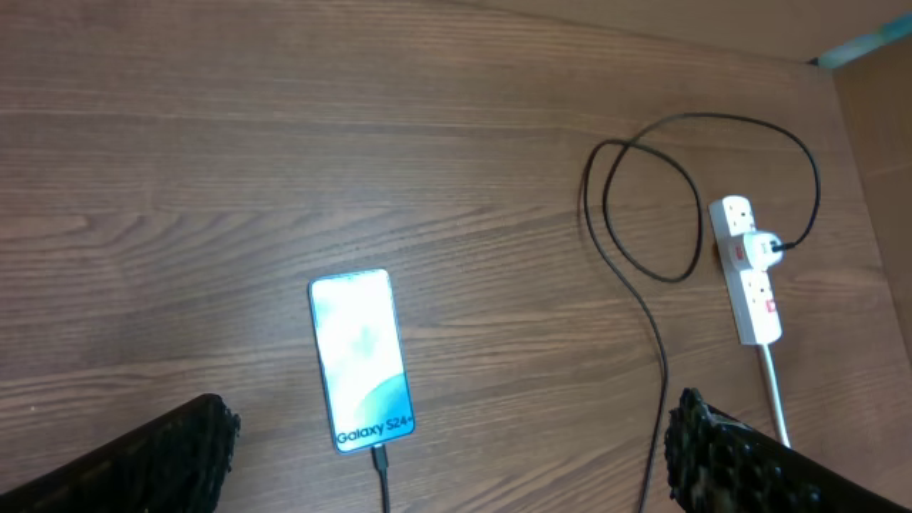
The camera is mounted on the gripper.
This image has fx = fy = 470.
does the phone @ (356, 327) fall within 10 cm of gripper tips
no

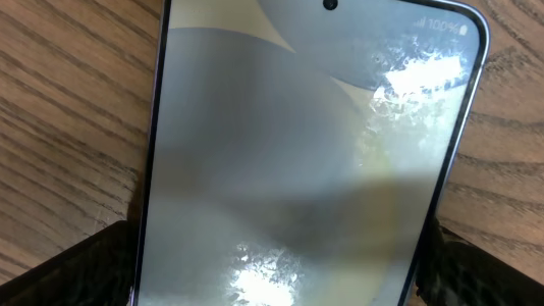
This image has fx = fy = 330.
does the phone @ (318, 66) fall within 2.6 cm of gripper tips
no

